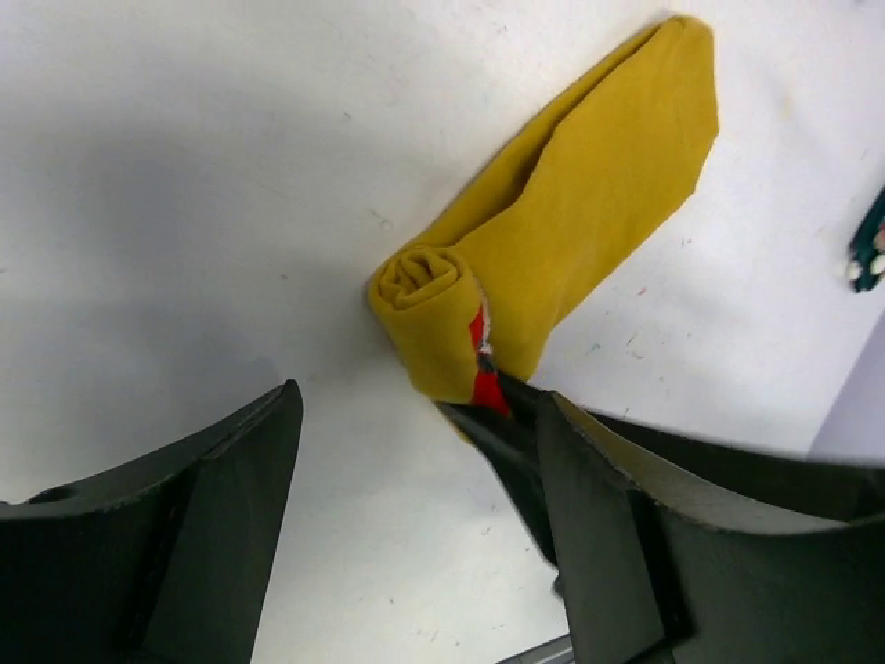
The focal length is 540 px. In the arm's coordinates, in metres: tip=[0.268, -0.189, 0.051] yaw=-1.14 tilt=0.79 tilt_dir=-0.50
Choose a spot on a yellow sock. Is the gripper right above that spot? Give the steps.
Yellow sock: pixel (610, 158)
Spot straight below the gripper: (342, 344)
Error right in the image ≈ 0.114 m
Error up in the image ≈ 0.052 m
Image right, in the arm's axes = (cos(yaw), sin(yaw)) = (cos(-1.14), sin(-1.14)) = (0.418, -0.909)
Image up, in the arm's axes = (-sin(yaw), cos(yaw)) = (0.909, 0.418)
Move = error right · image right + error up · image up = 0.114 · (0.418, -0.909) + 0.052 · (0.909, 0.418) = (0.095, -0.082) m
New position = tip + move = (0.268, -0.189) + (0.095, -0.082) = (0.363, -0.271) m
Distance to move = √(0.095² + (-0.082)²) = 0.125 m
Lined up (within 0.02 m)? 0.125 ≥ 0.02, so no
